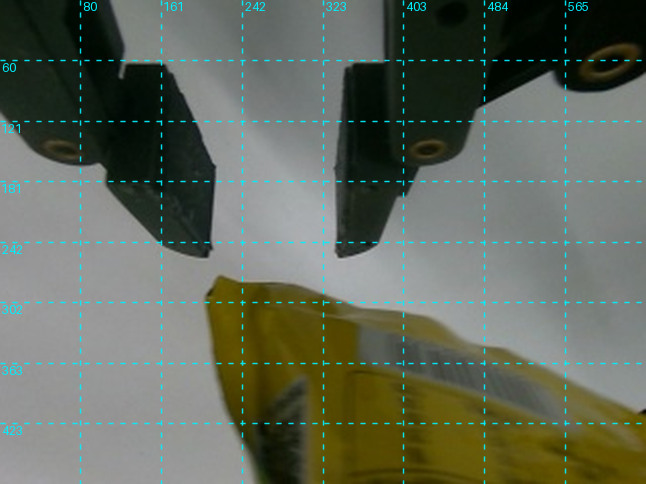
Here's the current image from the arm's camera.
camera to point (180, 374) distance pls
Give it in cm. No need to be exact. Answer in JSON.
{"value_cm": 21}
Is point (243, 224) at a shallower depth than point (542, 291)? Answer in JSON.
{"value": true}
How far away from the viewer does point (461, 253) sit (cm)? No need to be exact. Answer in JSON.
{"value_cm": 20}
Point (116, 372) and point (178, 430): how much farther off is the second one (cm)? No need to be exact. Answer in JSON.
{"value_cm": 4}
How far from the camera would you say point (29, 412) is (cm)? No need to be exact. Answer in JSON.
{"value_cm": 20}
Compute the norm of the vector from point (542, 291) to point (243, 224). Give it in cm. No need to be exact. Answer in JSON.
{"value_cm": 16}
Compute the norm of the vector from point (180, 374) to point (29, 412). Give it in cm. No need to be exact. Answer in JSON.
{"value_cm": 7}
